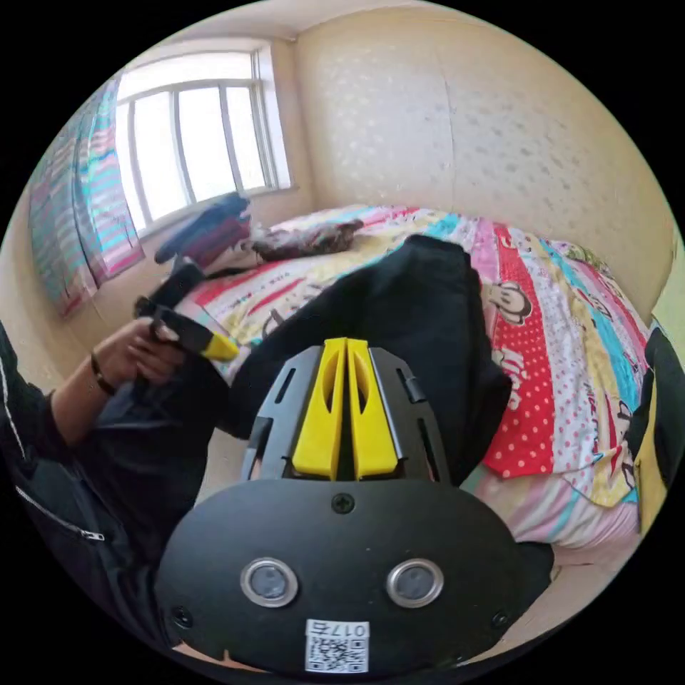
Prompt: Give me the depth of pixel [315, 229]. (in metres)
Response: Approximately 0.587m

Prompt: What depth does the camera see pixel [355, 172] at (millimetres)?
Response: Approximately 1362mm

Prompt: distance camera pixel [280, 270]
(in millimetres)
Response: Approximately 512mm

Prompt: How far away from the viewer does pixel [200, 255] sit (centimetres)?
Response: Approximately 49.5cm

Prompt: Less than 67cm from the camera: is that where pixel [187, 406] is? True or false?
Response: True

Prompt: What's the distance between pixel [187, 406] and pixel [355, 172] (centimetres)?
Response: Approximately 202.8cm

